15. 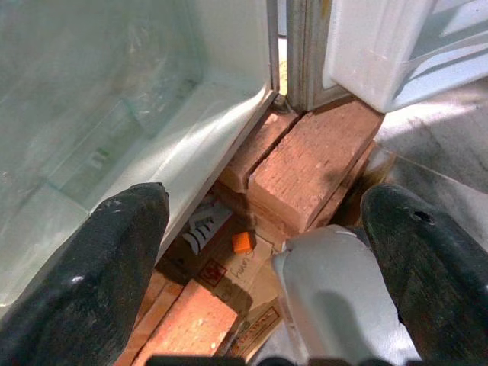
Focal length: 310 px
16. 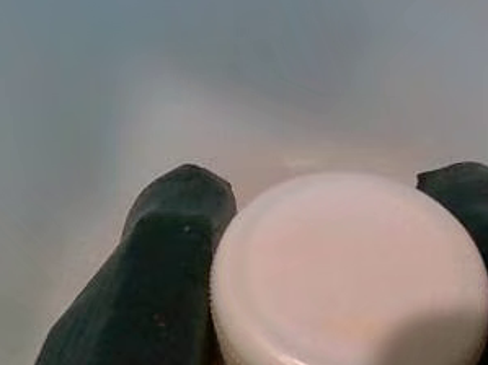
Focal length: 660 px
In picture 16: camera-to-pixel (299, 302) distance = 6.3 cm
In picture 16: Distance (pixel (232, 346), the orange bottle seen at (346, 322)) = 1.1 cm
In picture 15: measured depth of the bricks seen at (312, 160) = 39.9 cm
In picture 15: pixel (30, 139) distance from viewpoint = 26.5 cm
